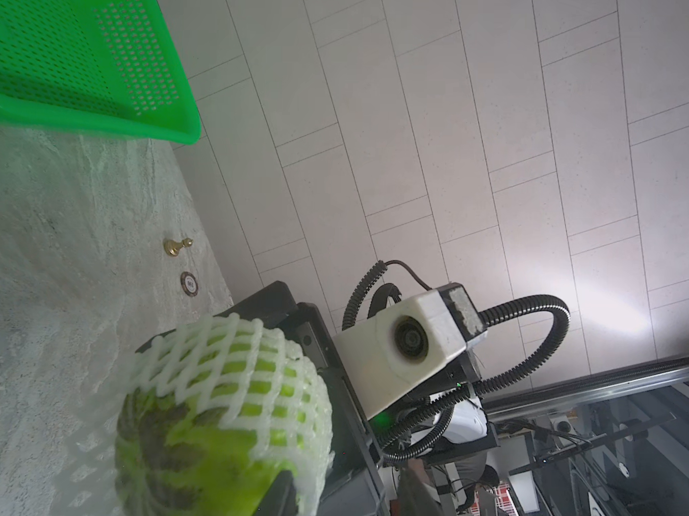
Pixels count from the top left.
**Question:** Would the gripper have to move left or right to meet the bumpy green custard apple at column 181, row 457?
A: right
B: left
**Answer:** B: left

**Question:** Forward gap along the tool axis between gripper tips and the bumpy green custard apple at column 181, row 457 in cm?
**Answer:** 0.7cm

